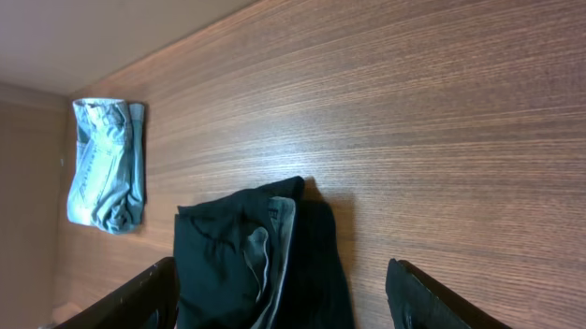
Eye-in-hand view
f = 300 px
Which is nearer to the camera, would you say: the point at (154,116) or the point at (300,80)?
The point at (300,80)
What's the camera depth reading for the point at (314,165)?
366 millimeters
Let me know the depth of the point at (301,160).
377 millimeters
How much further away from here is the point at (72,307) than the point at (240,43)?
267 millimeters
